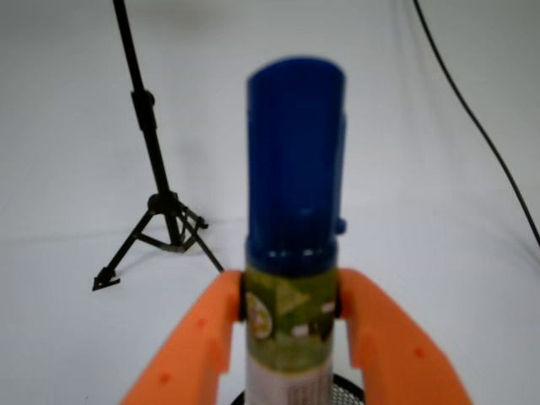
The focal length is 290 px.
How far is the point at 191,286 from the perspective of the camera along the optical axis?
36.6cm

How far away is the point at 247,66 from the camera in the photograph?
41.5cm

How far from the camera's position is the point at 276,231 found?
81 mm

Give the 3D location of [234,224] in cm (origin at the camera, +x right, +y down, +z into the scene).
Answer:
(-7.7, 3.0, 49.4)

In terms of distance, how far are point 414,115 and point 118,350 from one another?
52.3cm

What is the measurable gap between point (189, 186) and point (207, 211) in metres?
0.051

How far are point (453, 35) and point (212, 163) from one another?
421 millimetres

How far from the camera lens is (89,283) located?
375 millimetres

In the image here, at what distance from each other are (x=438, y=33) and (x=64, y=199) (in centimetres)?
62.7

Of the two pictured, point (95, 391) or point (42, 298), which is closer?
point (95, 391)

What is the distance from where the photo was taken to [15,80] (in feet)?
1.254

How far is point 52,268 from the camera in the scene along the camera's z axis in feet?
1.321

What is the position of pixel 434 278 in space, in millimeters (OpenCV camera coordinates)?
(194, 89, 360)

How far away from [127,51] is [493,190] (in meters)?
0.616

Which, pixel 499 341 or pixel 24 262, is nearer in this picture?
pixel 499 341

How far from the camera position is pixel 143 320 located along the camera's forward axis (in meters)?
0.321

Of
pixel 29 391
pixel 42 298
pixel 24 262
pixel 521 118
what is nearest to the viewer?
pixel 29 391

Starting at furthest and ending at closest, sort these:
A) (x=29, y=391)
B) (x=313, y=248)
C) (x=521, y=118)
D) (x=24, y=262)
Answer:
(x=521, y=118) → (x=24, y=262) → (x=29, y=391) → (x=313, y=248)

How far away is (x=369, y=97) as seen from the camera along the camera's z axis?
459mm

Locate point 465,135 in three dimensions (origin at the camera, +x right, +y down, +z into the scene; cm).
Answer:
(32.5, -12.6, 50.4)

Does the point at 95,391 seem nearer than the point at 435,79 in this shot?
Yes

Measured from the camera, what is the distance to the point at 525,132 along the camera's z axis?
51.1 centimetres

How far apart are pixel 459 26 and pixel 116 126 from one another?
0.534 metres
